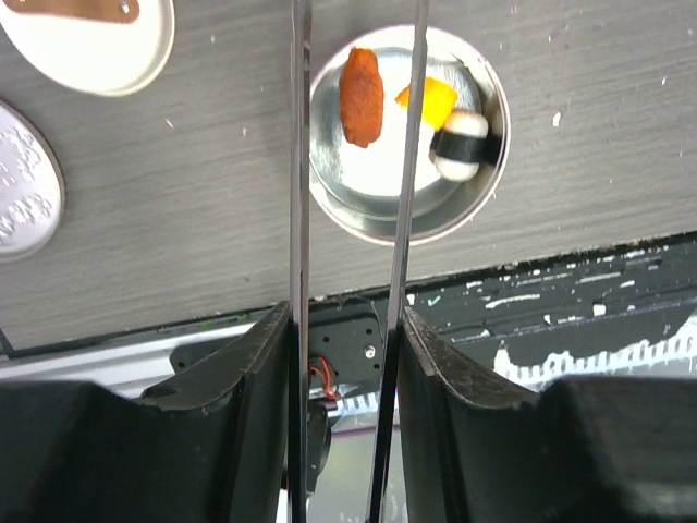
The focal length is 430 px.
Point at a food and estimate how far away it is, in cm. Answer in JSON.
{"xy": [362, 93], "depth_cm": 29.1}
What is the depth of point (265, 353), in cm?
9.8
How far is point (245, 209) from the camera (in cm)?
35.0
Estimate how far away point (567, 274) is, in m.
0.38
